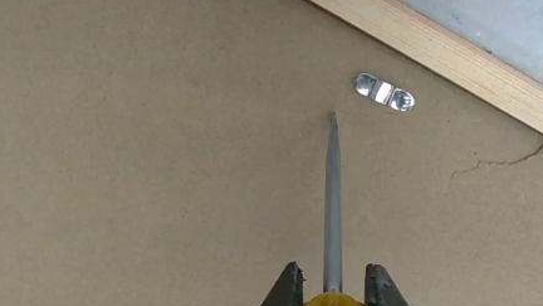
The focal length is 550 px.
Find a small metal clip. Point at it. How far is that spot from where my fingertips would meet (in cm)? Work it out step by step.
Where the fingertips would meet: at (338, 280), depth ≈ 14.9 cm
Small metal clip: at (378, 90), depth ≈ 20.5 cm
Ahead = object depth - fingertip depth = 20.5 - 14.9 = 5.6 cm
Right of the fingertips ≈ 1.5 cm
Down from the fingertips ≈ -6.4 cm
Straight-line distance = sqrt(ahead^2 + right^2 + down^2) = sqrt(5.6^2 + 1.5^2 + (-6.4)^2) = 8.6 cm
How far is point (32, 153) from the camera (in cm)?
22.7
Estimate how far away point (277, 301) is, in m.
0.112
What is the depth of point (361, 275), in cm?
23.4
